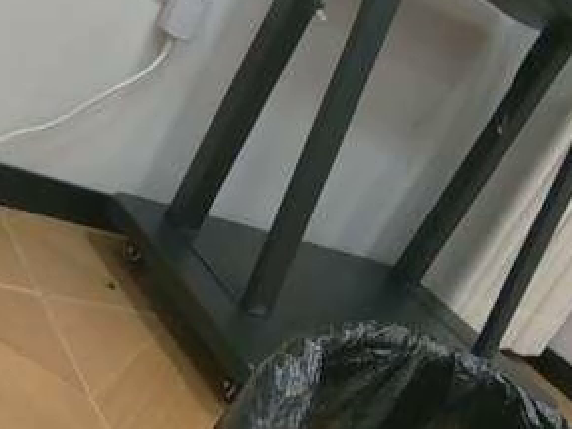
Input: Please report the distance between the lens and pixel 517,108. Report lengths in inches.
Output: Approximately 54.0 inches.
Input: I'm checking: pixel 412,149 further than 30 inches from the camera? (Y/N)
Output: Y.
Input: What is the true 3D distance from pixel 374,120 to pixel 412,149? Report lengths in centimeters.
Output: Approximately 12.0 centimeters.
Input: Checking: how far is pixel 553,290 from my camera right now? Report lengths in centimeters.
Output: Approximately 164.4 centimeters.
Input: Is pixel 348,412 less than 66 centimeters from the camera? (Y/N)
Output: Y.
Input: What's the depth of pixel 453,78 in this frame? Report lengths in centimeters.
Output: Approximately 142.9 centimeters.
